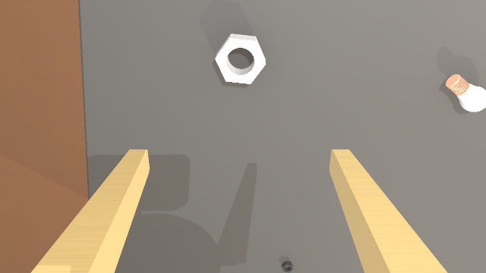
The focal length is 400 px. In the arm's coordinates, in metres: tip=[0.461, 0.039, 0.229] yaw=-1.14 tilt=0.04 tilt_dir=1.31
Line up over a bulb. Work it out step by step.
Bulb: pixel (467, 93)
Where the gripper would land: (246, 58)
Gap right in the image ≈ 0.164 m
Gap up in the image ≈ -0.021 m
Image right, in the arm's axes = (cos(yaw), sin(yaw)) = (cos(-1.14), sin(-1.14)) = (0.418, -0.909)
Image up, in the arm's axes = (-sin(yaw), cos(yaw)) = (0.909, 0.418)
Move = gap right × image right + gap up × image up = 0.164 × (0.418, -0.909) + (-0.021) × (0.909, 0.418) = (0.049, -0.158) m
Goal = tip + move = (0.461, 0.039) + (0.049, -0.158) = (0.510, -0.119) m
Distance to move = √(0.049² + (-0.158)²) = 0.165 m
Lined up before moving (within 0.02 m)? 0.165 ≥ 0.02, so no
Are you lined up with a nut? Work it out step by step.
Nut: pixel (234, 71)
Where the gripper would land: (246, 58)
Gap right in the image ≈ -0.009 m
Gap up in the image ≈ -0.007 m
Image right, in the arm's axes = (cos(yaw), sin(yaw)) = (cos(-1.14), sin(-1.14)) = (0.418, -0.909)
Image up, in the arm's axes = (-sin(yaw), cos(yaw)) = (0.909, 0.418)
Move = gap right × image right + gap up × image up = -0.009 × (0.418, -0.909) + (-0.007) × (0.909, 0.418) = (-0.010, 0.005) m
Goal = tip + move = (0.461, 0.039) + (-0.010, 0.005) = (0.451, 0.044) m
Distance to move = √((-0.010)² + 0.005²) = 0.011 m
Lined up (within 0.02 m)? 0.011 < 0.02, so yes
